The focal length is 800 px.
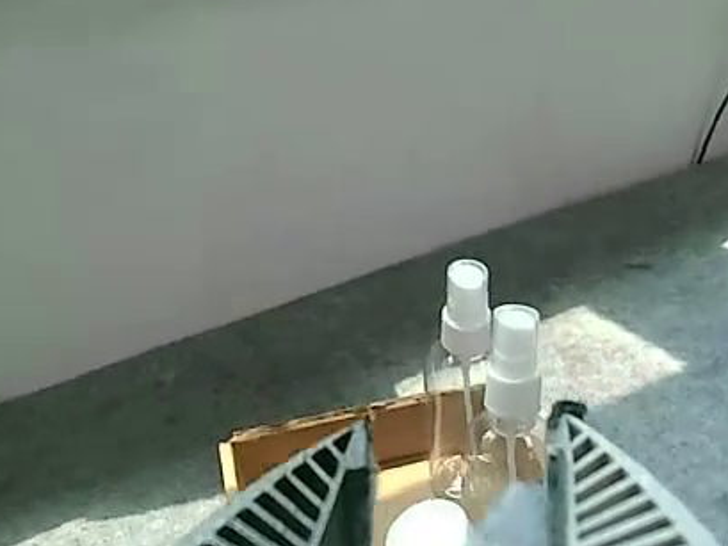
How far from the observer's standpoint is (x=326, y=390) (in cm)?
49.3

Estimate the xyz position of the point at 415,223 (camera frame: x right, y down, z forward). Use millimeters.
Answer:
(38, -36, 589)

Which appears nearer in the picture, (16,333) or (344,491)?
(344,491)

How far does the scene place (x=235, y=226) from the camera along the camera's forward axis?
20.45 inches

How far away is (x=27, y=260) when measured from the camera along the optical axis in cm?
46.7

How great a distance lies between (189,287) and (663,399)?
303mm

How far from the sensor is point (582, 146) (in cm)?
63.3

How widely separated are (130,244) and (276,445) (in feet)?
0.53

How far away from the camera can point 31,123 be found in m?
0.43

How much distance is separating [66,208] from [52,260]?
0.03 meters

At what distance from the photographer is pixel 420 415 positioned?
42.4cm

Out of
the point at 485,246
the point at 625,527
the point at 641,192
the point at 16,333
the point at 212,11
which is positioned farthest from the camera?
the point at 641,192

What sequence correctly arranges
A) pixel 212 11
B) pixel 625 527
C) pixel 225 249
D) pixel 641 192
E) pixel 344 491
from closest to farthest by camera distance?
1. pixel 625 527
2. pixel 344 491
3. pixel 212 11
4. pixel 225 249
5. pixel 641 192

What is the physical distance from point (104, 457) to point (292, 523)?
0.38 metres

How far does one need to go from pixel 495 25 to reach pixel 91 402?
352 millimetres

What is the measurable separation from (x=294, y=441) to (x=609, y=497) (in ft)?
1.07

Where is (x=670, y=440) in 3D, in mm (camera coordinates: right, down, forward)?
(172, 94, 441)

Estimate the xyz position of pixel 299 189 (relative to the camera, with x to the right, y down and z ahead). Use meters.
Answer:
(-0.041, -0.054, 0.529)

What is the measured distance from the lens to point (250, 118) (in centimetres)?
48.8

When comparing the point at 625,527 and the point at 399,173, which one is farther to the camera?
the point at 399,173

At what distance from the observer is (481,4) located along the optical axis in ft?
1.72

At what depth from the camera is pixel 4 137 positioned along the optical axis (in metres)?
0.43

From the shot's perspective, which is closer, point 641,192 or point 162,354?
point 162,354
